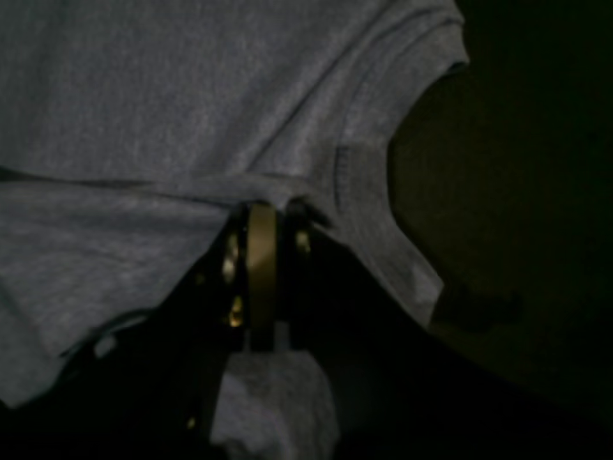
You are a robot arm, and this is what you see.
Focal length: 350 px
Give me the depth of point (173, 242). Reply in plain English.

Approximately 0.157 m.

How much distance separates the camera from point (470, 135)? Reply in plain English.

Roughly 0.190 m from the viewpoint.

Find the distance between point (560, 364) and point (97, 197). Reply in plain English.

Looks like 0.235 m.

